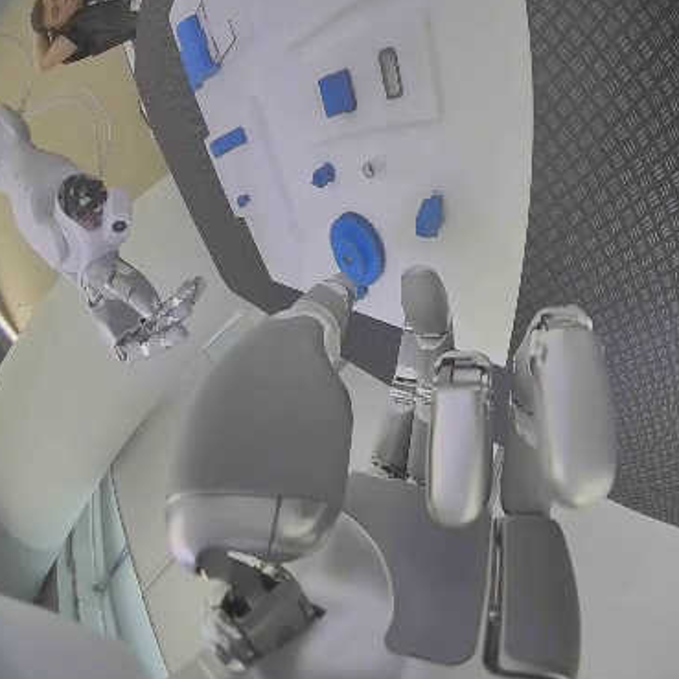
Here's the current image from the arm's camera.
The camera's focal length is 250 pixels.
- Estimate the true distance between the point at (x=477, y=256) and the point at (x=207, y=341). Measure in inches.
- 72.9 inches
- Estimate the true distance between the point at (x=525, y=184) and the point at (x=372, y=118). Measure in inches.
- 3.9 inches
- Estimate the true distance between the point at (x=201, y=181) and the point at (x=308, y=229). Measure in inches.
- 12.0 inches
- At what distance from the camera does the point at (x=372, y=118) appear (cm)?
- 13.5 centimetres
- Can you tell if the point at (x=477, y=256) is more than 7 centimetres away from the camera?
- yes
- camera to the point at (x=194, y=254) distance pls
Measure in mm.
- 1393 millimetres
